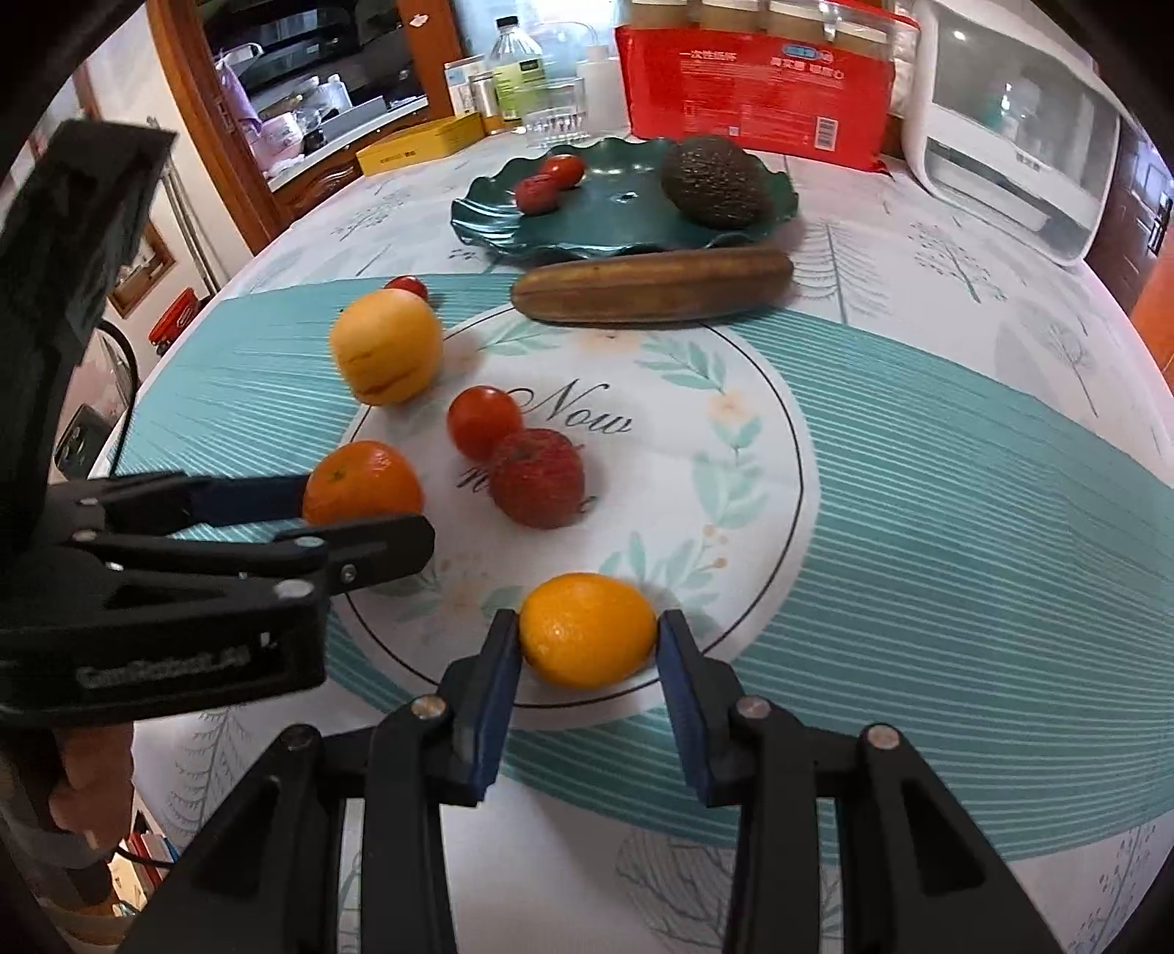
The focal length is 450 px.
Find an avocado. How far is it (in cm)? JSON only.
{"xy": [711, 180], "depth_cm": 20.3}
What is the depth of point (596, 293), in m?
0.180
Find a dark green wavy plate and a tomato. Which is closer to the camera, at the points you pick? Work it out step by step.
Dark green wavy plate: pixel (617, 213), depth ≈ 25.5 cm
Tomato: pixel (483, 415), depth ≈ 15.4 cm
Compare the depths: 15.4 < 25.5
Closer: tomato
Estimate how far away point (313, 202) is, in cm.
100.4
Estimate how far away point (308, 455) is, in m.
0.189
